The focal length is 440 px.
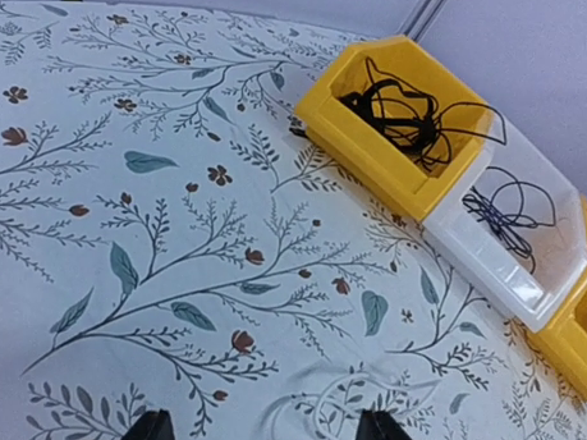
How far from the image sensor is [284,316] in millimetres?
222

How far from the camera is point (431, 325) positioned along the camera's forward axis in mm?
271

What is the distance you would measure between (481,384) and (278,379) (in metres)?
0.15

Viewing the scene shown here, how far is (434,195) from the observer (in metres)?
0.29

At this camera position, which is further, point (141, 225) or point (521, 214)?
point (521, 214)

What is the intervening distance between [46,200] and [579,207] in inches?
16.44

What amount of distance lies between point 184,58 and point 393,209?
0.682 feet

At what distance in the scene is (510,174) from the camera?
0.40m

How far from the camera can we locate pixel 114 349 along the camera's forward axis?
0.17 metres

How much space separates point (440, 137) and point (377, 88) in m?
0.07

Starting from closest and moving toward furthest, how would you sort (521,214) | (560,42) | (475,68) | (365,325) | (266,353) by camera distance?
(266,353)
(365,325)
(521,214)
(560,42)
(475,68)

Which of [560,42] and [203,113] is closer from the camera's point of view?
[203,113]

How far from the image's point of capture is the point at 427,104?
39.6 cm

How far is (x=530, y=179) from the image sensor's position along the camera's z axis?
0.39 m

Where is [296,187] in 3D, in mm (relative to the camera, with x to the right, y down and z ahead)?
(2, -22, 294)

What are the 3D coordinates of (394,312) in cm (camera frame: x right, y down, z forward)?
(6.3, 5.7, 26.1)

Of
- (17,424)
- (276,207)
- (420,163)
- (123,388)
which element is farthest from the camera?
(420,163)

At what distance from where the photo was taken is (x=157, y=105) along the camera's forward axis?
0.28 m

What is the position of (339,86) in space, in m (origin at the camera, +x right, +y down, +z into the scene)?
(0.035, -0.100, 0.316)

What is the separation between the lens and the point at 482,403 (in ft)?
0.81

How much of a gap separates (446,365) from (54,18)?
39.1 centimetres

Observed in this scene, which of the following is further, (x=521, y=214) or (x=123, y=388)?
(x=521, y=214)

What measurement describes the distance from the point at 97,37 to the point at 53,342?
251mm
